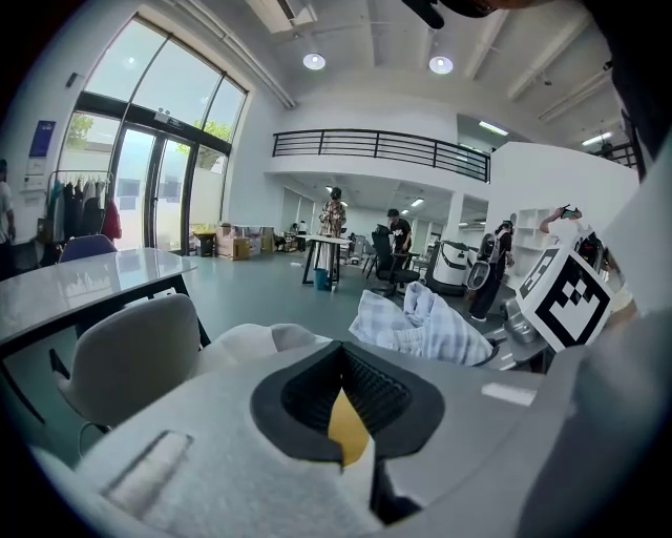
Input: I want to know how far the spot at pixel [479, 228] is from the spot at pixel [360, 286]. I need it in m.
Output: ~6.388 metres
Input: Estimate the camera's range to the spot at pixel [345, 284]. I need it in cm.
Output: ~255.6 centimetres
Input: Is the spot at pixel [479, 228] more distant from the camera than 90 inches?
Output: yep
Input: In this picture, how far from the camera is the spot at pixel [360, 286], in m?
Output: ~2.563 metres
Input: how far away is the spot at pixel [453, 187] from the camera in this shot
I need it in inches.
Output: ~112.8 inches
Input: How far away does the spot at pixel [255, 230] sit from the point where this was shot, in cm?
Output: ~356.9 centimetres
